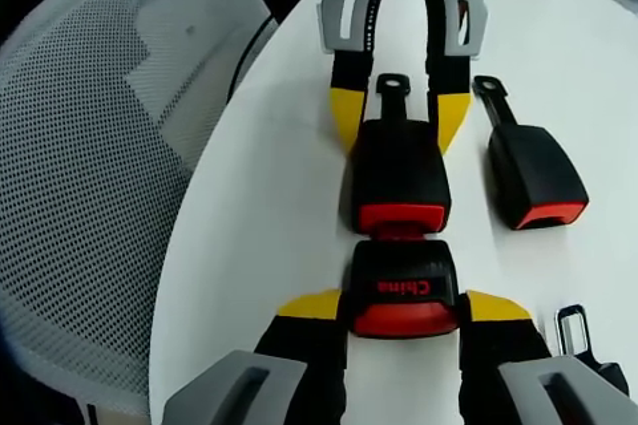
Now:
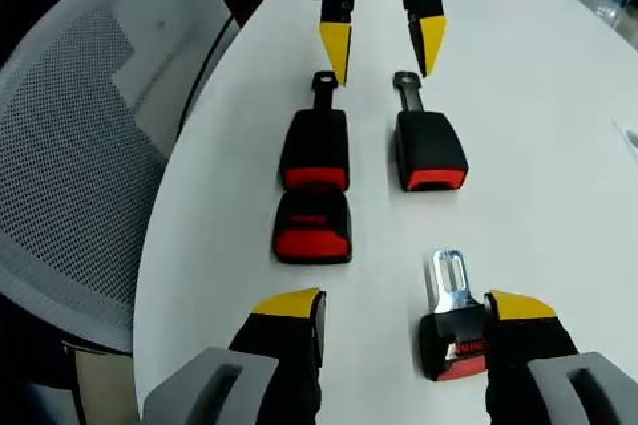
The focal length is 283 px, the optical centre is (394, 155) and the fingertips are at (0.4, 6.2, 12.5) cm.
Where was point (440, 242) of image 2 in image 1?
[556, 293]
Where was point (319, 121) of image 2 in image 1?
[395, 139]
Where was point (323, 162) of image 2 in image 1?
[412, 196]
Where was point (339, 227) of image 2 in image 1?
[446, 294]
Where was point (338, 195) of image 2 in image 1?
[439, 247]
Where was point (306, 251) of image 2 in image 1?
[402, 330]
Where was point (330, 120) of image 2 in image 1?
[409, 136]
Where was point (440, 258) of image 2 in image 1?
[561, 316]
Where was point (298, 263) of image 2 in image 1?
[387, 339]
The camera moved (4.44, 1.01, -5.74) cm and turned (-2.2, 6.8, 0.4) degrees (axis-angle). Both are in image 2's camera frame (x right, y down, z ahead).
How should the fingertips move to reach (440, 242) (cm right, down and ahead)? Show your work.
Same point in image 1: (556, 293)
Lens distortion: too large to triangulate
Depth ≈ 20.4 cm
Right of the camera ≈ 3.5 cm
Down from the camera ≈ 6.5 cm
Offset = (right, down, depth) - fingertips = (3.5, 6.5, 20.4) - (0.4, 6.2, 12.5) = (3.1, 0.3, 7.9) cm
Between the fingers? no
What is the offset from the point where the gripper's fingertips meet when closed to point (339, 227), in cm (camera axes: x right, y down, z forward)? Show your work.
Same point in image 1: (446, 294)
Lens distortion: too large to triangulate
Depth ≈ 17.0 cm
Right of the camera ≈ -3.4 cm
Down from the camera ≈ 4.5 cm
Offset = (right, down, depth) - fingertips = (-3.4, 4.5, 17.0) - (0.4, 6.2, 12.5) = (-3.8, -1.7, 4.5) cm
Between the fingers? no
